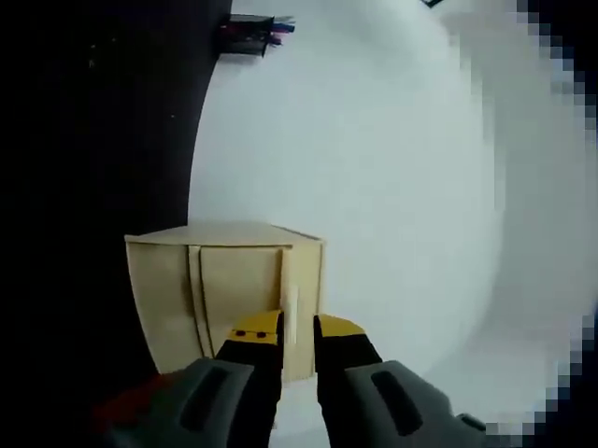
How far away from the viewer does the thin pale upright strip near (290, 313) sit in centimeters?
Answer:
12.8 centimetres
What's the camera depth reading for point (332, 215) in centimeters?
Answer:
37.2 centimetres
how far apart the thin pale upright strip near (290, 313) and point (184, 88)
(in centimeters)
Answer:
26.9 centimetres
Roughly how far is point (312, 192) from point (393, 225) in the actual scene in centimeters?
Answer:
21.2 centimetres
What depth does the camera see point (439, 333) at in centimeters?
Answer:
54.9 centimetres
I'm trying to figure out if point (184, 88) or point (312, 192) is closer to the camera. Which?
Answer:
point (184, 88)
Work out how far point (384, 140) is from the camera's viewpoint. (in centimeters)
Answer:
40.9 centimetres
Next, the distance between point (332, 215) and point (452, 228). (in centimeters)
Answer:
46.6 centimetres
